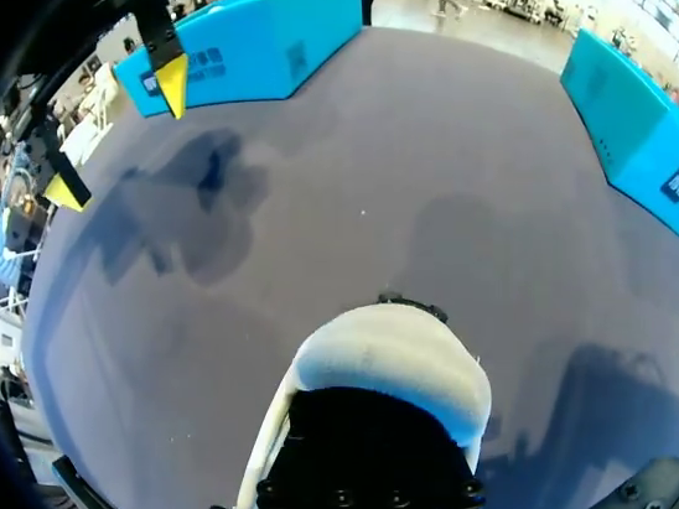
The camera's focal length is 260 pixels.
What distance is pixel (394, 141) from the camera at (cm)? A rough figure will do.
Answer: 22 centimeters
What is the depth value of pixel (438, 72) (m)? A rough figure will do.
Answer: 0.28 meters
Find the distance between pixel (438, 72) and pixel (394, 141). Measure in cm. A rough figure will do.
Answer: 18 centimeters
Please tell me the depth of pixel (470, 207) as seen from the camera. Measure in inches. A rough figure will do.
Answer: 7 inches
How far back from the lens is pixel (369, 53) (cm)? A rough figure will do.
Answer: 31 centimeters
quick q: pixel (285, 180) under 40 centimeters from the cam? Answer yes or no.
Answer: Yes
